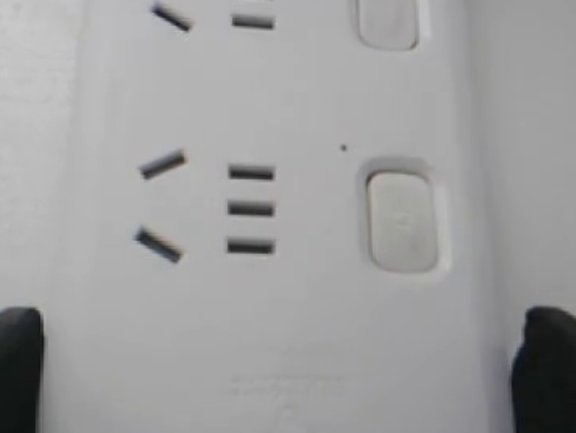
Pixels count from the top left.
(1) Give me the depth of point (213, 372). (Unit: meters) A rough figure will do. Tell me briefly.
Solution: Point (213, 372) appears at a camera distance of 0.11 m.
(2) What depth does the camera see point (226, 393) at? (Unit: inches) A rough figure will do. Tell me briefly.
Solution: From where the picture was taken, point (226, 393) is about 4 in away.
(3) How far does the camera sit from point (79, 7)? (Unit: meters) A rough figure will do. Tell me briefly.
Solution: Looking through the camera, point (79, 7) is about 0.17 m away.
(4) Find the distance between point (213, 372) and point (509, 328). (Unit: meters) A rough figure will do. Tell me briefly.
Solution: Point (213, 372) and point (509, 328) sit about 0.07 m from each other.
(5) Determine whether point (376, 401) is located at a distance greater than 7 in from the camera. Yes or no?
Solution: No
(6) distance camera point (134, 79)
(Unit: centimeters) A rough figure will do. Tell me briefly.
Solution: In this image, the depth of point (134, 79) is roughly 12 cm.
